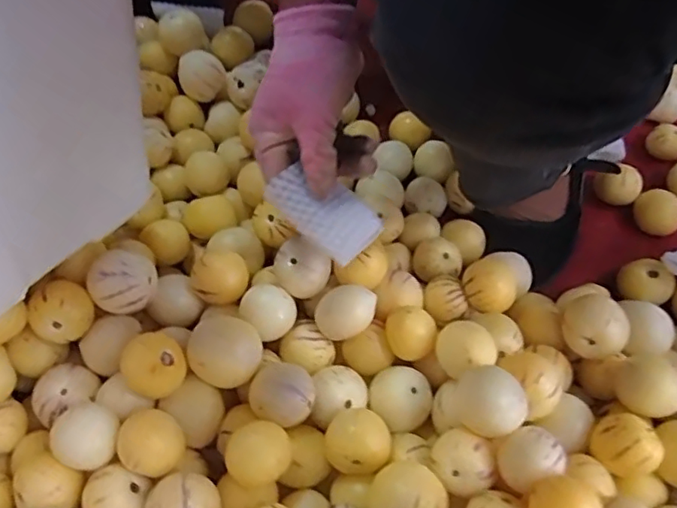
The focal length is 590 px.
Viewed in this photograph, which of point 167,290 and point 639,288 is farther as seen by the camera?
point 639,288

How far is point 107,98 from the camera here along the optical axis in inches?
14.64

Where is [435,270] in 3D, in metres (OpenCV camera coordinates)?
(0.093, 0.016, 0.570)

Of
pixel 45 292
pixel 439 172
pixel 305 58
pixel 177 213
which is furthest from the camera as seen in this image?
pixel 439 172

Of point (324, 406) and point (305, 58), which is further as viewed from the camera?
point (324, 406)

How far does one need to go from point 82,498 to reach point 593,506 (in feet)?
1.144

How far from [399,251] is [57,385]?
0.324 m

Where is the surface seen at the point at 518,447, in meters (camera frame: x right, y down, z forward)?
(0.127, 0.136, 0.419)

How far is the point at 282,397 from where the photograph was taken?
17.72 inches

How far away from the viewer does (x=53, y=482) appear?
1.351 ft

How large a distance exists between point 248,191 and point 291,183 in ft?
0.560

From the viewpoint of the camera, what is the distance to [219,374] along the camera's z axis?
44.2 cm

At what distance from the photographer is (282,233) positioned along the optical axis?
548mm

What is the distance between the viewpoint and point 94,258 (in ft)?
1.599

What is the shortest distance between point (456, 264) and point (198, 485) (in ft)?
1.020

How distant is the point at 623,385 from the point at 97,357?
42.4cm

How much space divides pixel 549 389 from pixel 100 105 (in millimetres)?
377

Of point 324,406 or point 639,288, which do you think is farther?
point 639,288

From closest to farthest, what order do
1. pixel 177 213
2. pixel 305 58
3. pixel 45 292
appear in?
1. pixel 305 58
2. pixel 45 292
3. pixel 177 213

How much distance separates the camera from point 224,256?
51.2 cm

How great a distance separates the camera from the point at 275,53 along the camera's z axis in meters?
0.410

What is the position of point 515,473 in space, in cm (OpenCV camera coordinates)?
(12.3, 15.3, 41.5)

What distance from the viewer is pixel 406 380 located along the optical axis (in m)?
0.481
